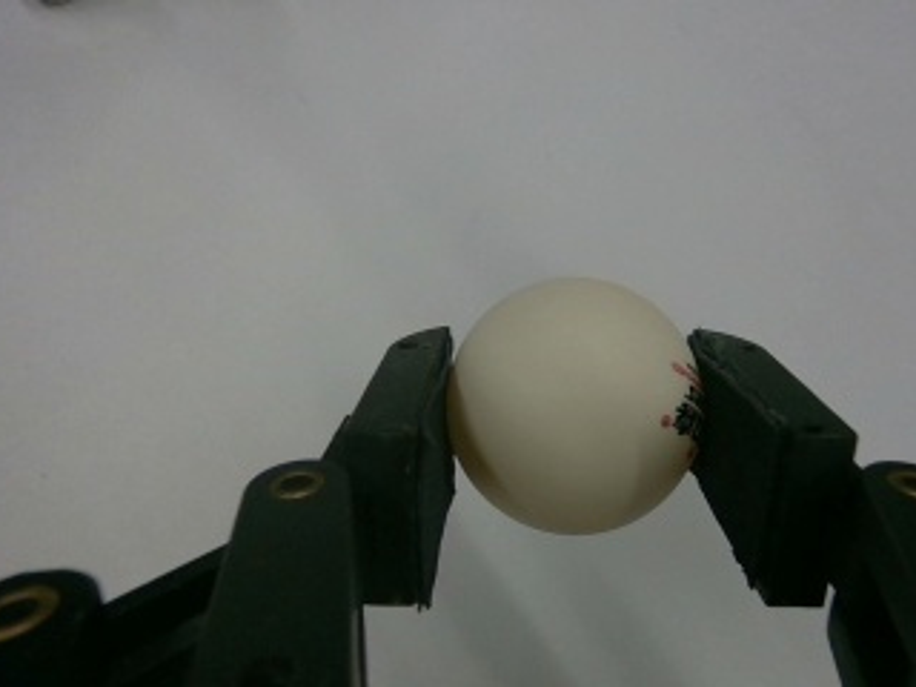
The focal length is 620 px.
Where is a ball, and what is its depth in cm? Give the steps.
Position in the image: (571, 402)
Endpoints: (573, 279), (573, 533)
Span in pixels = 533 - 279 = 254 px
Real span: about 3.7 cm
Depth = focal length * real span / span in pixels = 620 * 3.7 / 254 = 9.0 cm
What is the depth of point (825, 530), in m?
0.074
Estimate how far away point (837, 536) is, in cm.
7.3
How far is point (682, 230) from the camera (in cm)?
21.9
